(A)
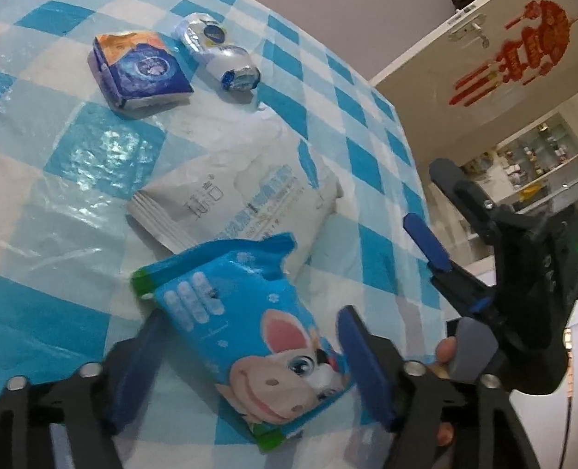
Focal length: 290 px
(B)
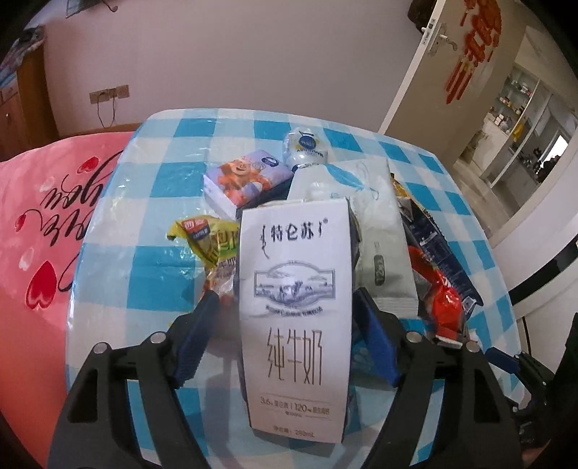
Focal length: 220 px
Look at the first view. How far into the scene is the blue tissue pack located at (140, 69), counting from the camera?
approx. 137 mm
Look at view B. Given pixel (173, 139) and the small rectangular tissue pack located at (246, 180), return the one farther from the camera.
pixel (173, 139)
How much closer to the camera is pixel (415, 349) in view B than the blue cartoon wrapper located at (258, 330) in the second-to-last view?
38 mm
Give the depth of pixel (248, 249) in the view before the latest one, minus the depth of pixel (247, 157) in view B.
-102 mm
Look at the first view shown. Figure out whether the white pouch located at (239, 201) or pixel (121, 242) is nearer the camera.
pixel (121, 242)
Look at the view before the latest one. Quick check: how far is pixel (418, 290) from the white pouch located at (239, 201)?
approx. 230 mm
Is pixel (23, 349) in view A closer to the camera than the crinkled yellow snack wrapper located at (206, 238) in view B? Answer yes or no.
yes
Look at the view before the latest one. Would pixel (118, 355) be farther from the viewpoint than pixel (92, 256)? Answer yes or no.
no
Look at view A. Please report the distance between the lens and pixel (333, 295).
approx. 188 mm
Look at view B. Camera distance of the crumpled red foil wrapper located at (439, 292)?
approx. 123 mm
